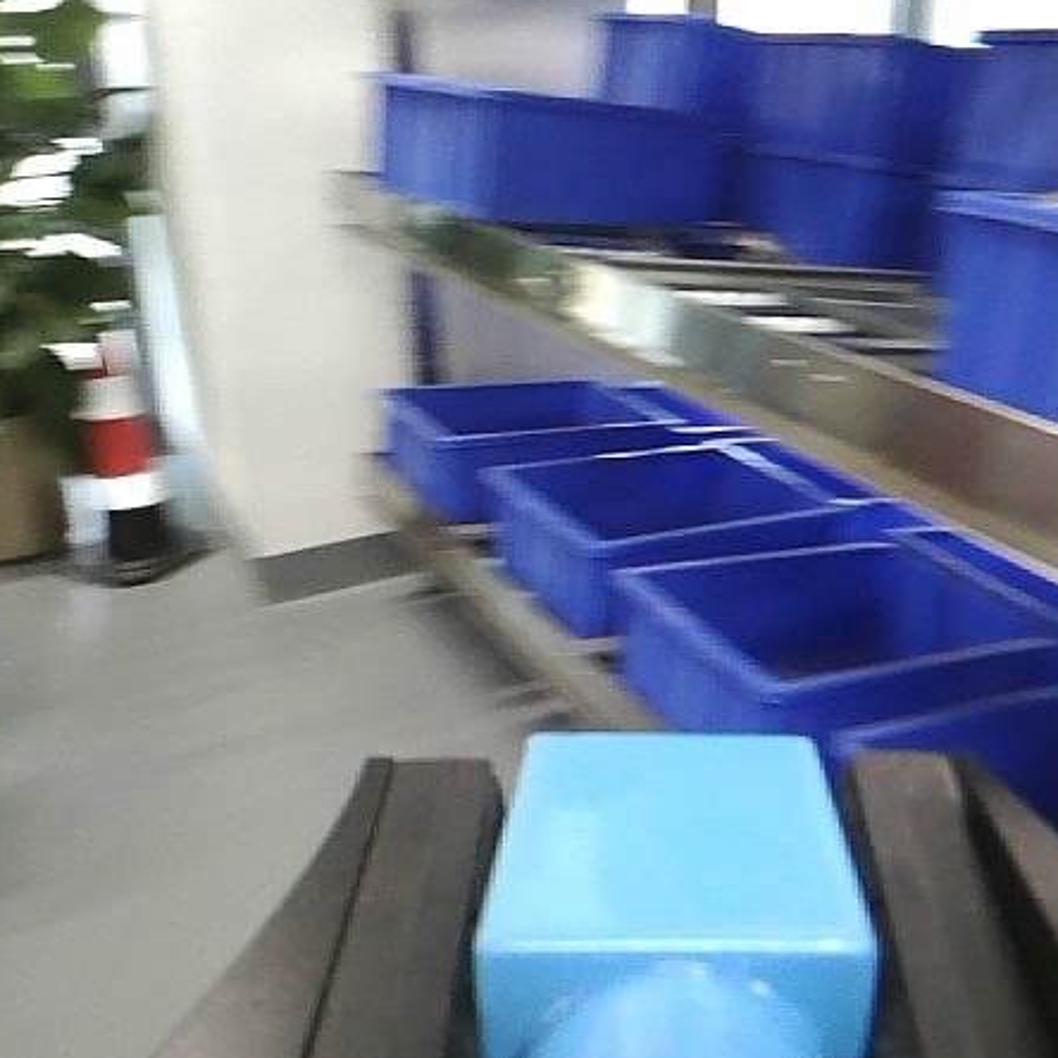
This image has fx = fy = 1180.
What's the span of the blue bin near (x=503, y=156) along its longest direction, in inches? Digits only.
20.8

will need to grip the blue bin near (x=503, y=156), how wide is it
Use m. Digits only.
0.171

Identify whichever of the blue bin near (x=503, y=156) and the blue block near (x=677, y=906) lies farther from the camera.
blue bin

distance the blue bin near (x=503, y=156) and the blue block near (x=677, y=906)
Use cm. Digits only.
165.9

